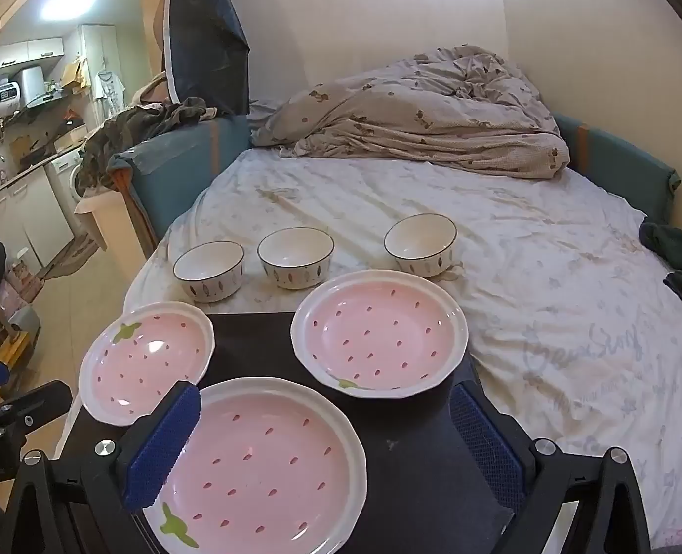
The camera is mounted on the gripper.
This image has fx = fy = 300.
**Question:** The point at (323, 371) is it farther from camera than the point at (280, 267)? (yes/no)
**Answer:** no

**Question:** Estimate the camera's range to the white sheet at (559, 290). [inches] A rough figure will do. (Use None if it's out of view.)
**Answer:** approx. 15 inches

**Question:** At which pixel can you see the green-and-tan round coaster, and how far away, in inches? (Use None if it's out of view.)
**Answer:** None

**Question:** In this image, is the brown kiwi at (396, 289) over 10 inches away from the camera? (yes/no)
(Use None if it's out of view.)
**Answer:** None

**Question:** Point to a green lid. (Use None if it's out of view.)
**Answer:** None

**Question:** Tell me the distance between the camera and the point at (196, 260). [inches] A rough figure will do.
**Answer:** approx. 18 inches

